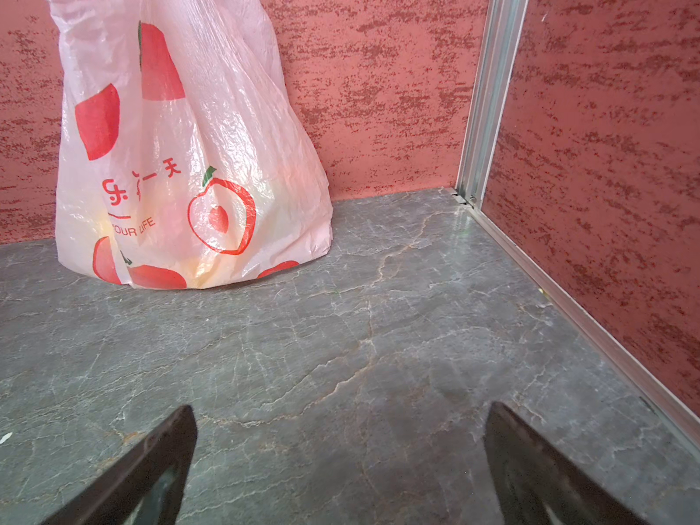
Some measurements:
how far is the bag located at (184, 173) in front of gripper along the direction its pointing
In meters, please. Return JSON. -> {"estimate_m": 0.181}
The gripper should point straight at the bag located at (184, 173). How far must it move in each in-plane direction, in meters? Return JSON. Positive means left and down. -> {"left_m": 0.119, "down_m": -0.035}
